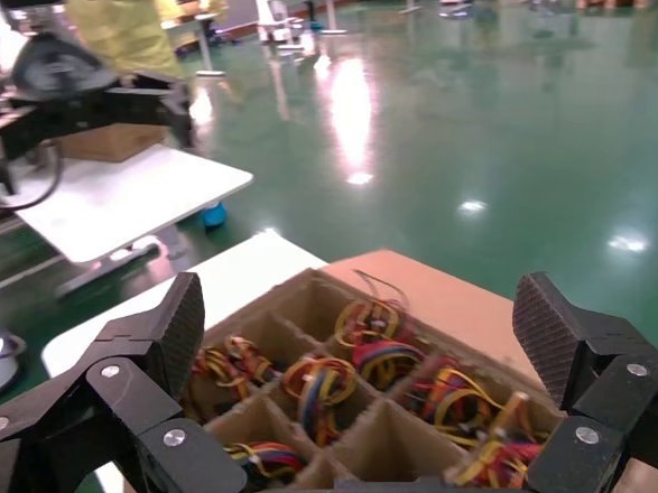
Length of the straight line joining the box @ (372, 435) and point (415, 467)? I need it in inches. 2.0 inches
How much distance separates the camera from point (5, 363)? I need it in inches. 63.1 inches
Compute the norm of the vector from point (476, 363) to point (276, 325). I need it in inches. 9.0 inches
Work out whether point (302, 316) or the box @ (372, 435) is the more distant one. point (302, 316)
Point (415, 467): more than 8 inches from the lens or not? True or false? true
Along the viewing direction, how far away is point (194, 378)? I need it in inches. 19.8 inches
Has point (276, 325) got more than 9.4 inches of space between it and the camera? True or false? true
